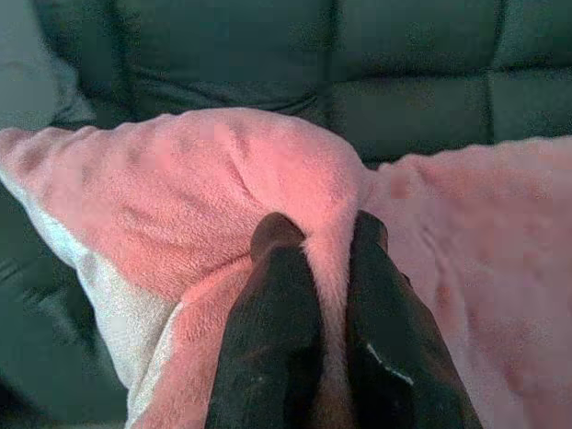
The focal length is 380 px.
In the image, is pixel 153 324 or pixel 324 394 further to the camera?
pixel 153 324

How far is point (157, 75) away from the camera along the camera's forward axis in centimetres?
89.6

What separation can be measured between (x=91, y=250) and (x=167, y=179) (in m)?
0.036

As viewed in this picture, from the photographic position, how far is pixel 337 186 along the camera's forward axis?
0.093 meters

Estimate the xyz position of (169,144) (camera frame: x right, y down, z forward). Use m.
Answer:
(-0.041, -0.025, 0.132)

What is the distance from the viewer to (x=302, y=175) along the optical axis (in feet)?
0.326

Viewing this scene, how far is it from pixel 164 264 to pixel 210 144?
0.138 ft

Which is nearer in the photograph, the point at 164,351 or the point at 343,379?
the point at 343,379

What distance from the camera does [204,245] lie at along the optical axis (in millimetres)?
113

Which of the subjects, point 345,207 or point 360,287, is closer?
point 360,287

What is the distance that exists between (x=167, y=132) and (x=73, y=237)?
0.051 meters

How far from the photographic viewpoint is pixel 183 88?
0.908m

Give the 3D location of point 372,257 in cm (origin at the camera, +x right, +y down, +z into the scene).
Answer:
(1.7, 0.8, 7.1)

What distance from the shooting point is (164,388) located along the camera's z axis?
83 mm

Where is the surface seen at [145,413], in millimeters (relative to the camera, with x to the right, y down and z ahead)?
(-28, 40, 75)

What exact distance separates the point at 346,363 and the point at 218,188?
71 mm

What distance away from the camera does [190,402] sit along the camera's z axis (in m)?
0.073

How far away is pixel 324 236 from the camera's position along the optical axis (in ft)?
0.252

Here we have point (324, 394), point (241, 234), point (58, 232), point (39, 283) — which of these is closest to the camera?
point (324, 394)

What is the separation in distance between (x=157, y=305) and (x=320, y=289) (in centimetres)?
6.7

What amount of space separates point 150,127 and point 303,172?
8.0 cm

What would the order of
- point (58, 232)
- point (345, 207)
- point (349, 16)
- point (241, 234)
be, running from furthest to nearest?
point (349, 16)
point (58, 232)
point (241, 234)
point (345, 207)

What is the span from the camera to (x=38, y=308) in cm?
50.4
